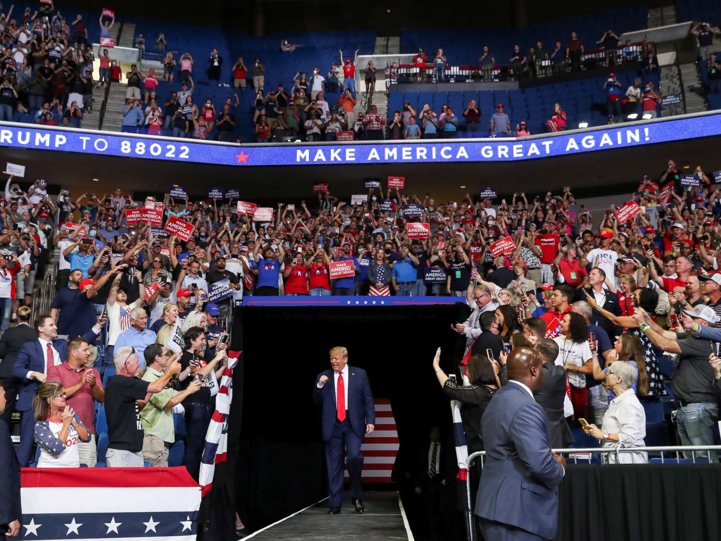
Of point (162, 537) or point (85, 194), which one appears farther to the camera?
point (85, 194)

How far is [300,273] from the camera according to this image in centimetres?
1347

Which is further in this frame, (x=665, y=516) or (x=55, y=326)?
(x=55, y=326)

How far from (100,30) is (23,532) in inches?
1016

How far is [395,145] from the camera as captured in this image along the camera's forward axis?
21.2 metres

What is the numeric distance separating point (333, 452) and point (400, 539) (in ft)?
5.02

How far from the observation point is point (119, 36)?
92.7 ft

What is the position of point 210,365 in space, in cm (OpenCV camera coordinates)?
(-145, 92, 747)

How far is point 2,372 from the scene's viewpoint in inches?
322

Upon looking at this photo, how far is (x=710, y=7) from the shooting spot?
2675cm

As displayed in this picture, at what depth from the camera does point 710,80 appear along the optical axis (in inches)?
818

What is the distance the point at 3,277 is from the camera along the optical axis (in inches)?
464

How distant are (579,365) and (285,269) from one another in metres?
7.57

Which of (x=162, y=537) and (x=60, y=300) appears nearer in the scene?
(x=162, y=537)

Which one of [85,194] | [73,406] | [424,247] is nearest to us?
[73,406]

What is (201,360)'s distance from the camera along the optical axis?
832cm

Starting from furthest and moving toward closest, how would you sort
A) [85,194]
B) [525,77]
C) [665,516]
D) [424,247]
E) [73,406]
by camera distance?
[525,77] → [85,194] → [424,247] → [73,406] → [665,516]

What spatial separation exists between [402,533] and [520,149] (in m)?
15.2

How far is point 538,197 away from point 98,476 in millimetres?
17353

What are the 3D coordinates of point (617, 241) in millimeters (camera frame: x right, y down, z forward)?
(4410, -503, 13273)

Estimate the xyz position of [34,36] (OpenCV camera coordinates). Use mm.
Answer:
(-9330, -6685, 22156)

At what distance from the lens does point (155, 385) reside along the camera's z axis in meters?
6.68

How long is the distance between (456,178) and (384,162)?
3079 millimetres
